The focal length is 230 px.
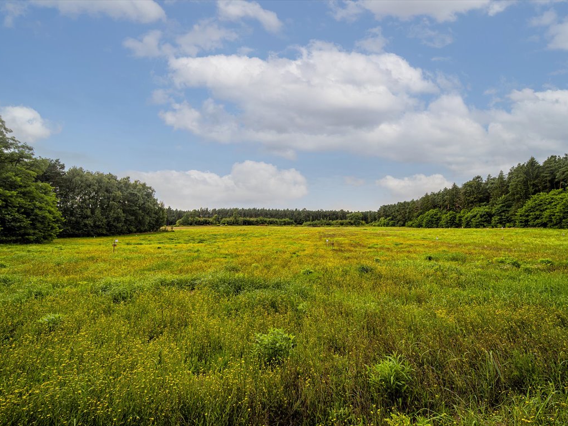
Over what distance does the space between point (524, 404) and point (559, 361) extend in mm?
1733

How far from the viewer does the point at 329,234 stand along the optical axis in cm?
4393

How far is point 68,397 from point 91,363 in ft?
3.06

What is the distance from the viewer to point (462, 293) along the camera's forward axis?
7634 millimetres

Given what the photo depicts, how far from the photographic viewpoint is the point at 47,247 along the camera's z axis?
2449 centimetres

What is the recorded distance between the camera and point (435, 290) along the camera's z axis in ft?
27.1

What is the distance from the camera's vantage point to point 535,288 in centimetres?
775

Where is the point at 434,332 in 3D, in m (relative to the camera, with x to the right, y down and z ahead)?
(3.31, 2.63, 5.03)

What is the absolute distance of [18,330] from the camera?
5399 millimetres

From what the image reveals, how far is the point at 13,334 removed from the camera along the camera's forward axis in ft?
17.7

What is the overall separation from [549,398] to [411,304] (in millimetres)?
3979

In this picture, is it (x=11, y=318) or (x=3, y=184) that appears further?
(x=3, y=184)

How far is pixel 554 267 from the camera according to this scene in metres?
11.1

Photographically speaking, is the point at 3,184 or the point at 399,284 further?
the point at 3,184

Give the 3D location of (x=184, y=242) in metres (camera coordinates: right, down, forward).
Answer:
(-14.84, 4.44, 35.45)

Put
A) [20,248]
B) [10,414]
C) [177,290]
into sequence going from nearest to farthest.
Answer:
[10,414] < [177,290] < [20,248]

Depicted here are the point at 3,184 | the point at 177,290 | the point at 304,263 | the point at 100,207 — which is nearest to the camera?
the point at 177,290

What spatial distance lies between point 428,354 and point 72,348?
6946mm

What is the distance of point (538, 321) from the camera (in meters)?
5.19

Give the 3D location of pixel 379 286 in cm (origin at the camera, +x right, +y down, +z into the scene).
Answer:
(367, 284, 888)

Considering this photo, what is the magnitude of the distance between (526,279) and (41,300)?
17305 millimetres

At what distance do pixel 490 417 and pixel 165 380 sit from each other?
14.9ft

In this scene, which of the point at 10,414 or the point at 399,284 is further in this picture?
the point at 399,284
